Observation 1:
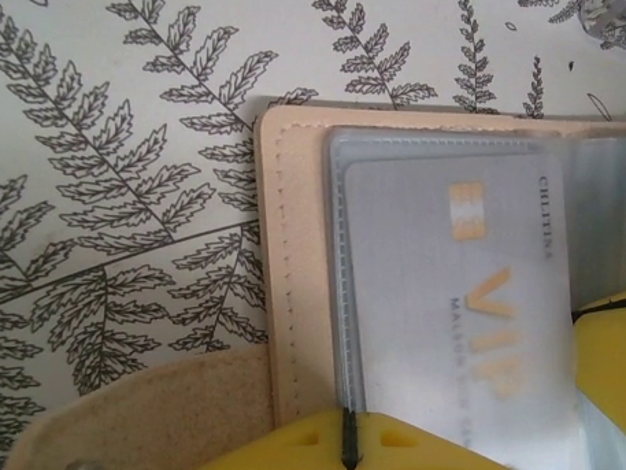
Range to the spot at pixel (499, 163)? around 109 mm
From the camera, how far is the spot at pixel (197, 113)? around 91 mm
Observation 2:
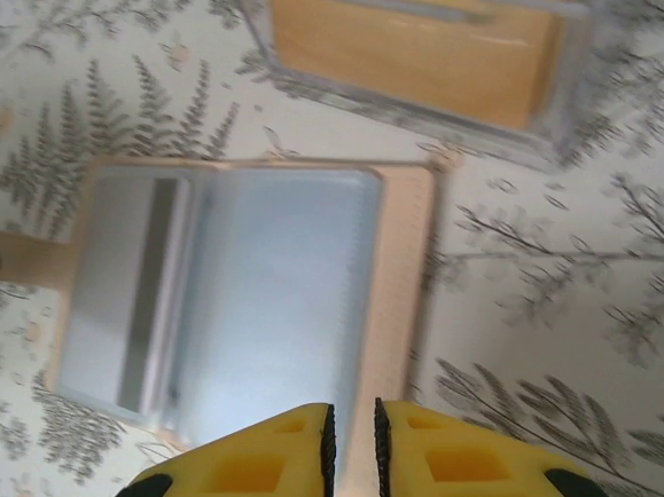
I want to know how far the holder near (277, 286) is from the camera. around 143 mm
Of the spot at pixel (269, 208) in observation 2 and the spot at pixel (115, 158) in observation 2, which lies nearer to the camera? the spot at pixel (269, 208) in observation 2
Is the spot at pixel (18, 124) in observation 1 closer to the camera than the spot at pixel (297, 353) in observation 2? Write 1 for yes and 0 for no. 1
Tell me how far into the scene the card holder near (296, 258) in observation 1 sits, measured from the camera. around 93 mm
